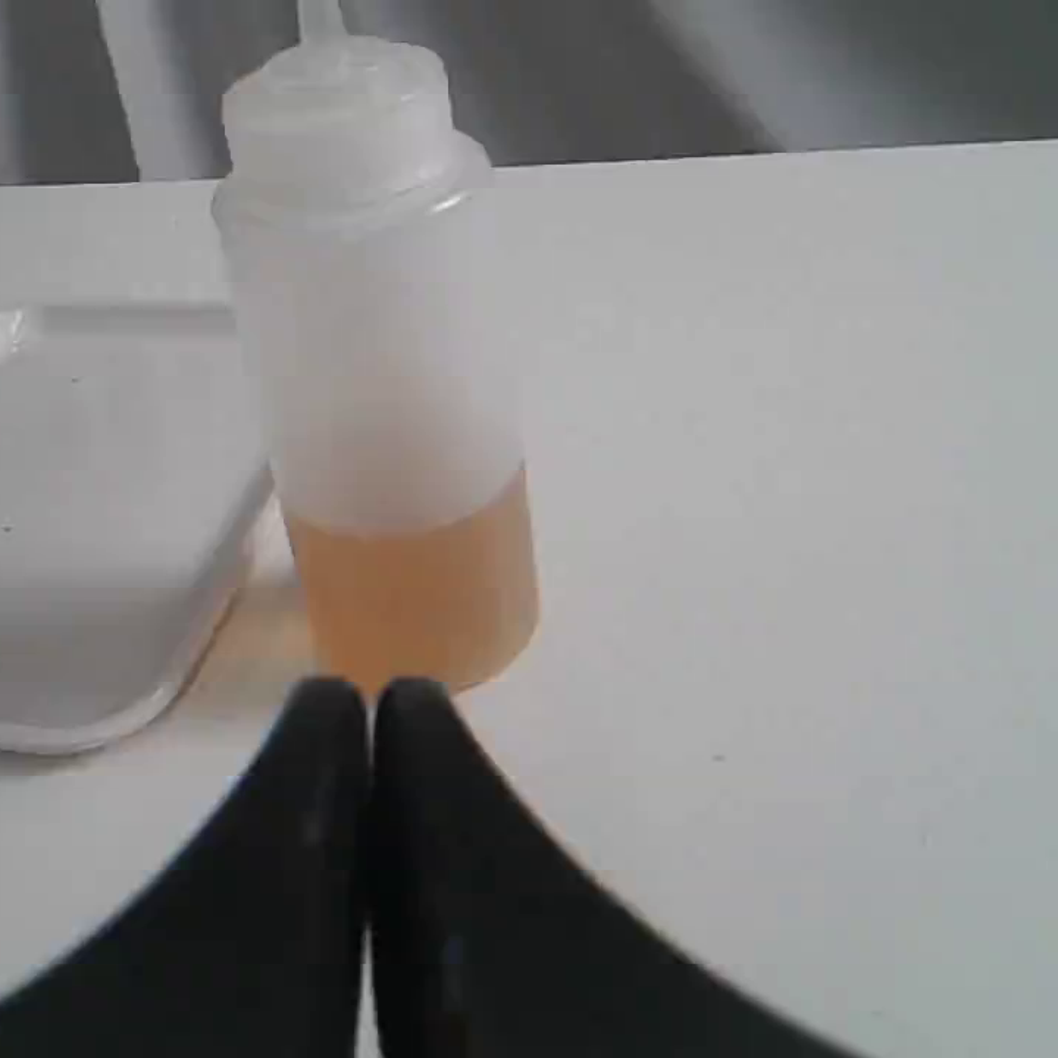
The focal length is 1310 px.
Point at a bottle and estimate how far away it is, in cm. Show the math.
Pixel: (376, 350)
Edges: (249, 361), (504, 328)
Apparent size = sqrt((504 - 249)**2 + (361 - 328)**2) = 257 px
True size ~ 6.4 cm
Distance from the camera = focal length * true size / apparent size = 1310 * 6.4 / 257 = 32.6 cm
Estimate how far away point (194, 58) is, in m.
1.000
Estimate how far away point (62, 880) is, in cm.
33.4
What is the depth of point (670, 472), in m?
0.448
